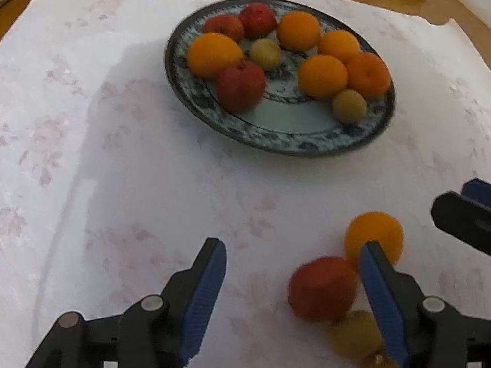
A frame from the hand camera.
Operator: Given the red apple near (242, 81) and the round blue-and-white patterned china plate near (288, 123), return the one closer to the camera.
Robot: The red apple is closer to the camera.
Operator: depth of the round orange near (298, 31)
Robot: Roughly 21.3 centimeters from the viewpoint.
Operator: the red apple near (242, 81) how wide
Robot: Best guess: 3.1 centimeters.
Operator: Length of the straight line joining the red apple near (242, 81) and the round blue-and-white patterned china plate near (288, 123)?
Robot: Just about 4.3 centimeters.
